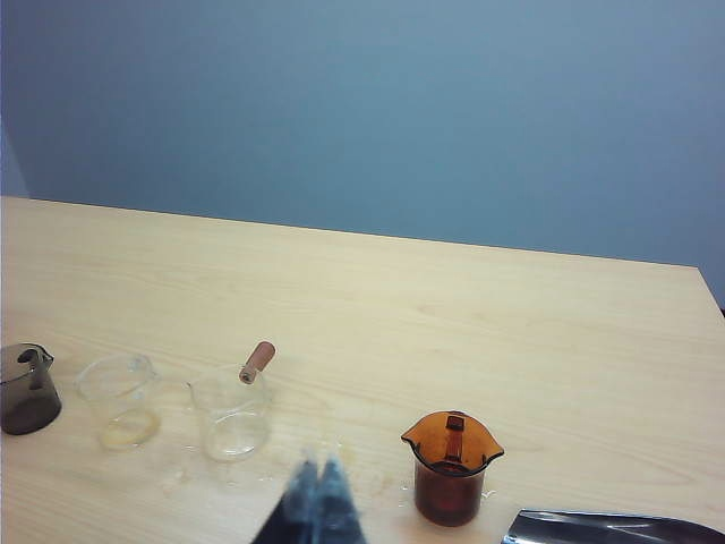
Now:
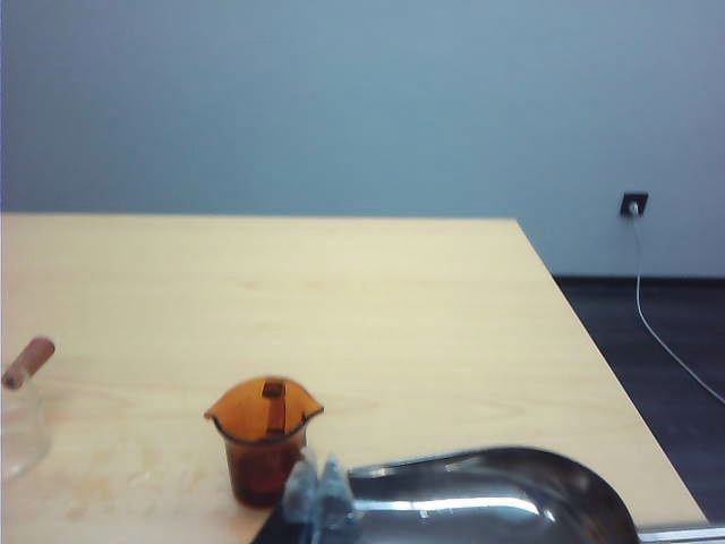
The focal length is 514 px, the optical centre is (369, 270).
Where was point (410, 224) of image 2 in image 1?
[579, 262]
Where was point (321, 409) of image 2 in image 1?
[501, 452]
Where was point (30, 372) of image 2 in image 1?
[258, 370]
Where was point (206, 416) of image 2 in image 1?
[403, 439]
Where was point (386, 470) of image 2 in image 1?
[558, 517]
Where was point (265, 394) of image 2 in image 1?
[448, 426]
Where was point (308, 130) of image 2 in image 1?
[470, 141]
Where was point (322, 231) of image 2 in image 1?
[489, 261]
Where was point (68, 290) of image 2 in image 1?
[275, 296]
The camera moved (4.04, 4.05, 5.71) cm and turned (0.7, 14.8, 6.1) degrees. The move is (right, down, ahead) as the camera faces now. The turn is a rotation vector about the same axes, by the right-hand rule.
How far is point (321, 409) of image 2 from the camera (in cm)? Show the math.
Same point in image 1: (501, 452)
Lens distortion: small
Without the rotation = (501, 452) rotated by (-0.7, -14.8, -6.1) degrees = (384, 445)
Shift in x = 384 - 321 = 63 px
Pixels from centre = 384 - 369 = 15 px
Depth = (focal length * move right - pixels from centre * move ahead) / shift = (514 * 4.04 - 15 * 5.71) / 63 = (2076.56 - 85.65) / 63 = 1990.91 / 63 = 31.6 cm
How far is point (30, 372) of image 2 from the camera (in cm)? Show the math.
Same point in image 1: (258, 370)
Lens distortion: small
Without the rotation = (258, 370) rotated by (-0.7, -14.8, -6.1) degrees = (120, 406)
Shift in x = 120 - 30 = 90 px
Pixels from centre = 120 - 369 = -249 px
Depth = (focal length * move right - pixels from centre * move ahead) / shift = (514 * 4.04 - (-249) * 5.71) / 90 = (2076.56 - (-1421.79)) / 90 = 3498.35 / 90 = 38.9 cm
